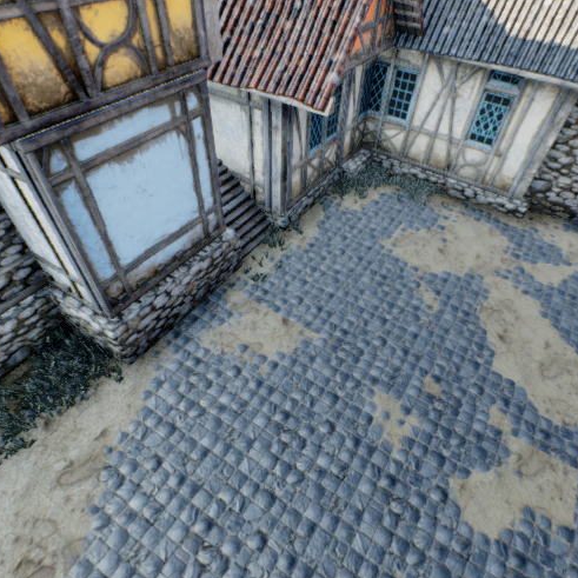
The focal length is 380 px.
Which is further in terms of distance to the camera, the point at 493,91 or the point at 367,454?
the point at 493,91

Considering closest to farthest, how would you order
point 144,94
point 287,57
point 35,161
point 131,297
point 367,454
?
1. point 35,161
2. point 144,94
3. point 367,454
4. point 131,297
5. point 287,57

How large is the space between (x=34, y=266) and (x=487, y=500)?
27.5 feet

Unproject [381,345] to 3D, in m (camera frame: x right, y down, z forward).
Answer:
(1.90, 1.17, 7.47)

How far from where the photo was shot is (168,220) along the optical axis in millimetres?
6794

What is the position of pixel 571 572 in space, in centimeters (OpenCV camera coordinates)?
(397, 398, 478)

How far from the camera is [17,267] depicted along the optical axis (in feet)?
21.3

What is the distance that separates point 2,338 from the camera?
21.4ft

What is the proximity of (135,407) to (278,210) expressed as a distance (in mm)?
5677

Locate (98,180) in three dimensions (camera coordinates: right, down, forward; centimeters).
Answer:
(-256, -143, 537)

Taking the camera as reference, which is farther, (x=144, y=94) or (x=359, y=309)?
(x=359, y=309)

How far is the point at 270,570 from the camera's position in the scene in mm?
4804

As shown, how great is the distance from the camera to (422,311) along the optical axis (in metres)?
8.14

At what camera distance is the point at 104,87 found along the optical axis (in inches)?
199

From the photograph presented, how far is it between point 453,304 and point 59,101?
25.4 feet

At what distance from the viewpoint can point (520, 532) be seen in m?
5.13

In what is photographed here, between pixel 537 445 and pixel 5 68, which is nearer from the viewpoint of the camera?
pixel 5 68

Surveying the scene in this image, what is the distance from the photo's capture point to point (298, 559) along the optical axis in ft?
16.0

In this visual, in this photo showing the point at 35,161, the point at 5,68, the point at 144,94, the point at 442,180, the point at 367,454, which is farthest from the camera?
the point at 442,180

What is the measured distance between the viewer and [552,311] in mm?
8238

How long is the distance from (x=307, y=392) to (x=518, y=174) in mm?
8490

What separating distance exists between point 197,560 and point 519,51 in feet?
38.6

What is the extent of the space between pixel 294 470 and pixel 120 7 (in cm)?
658
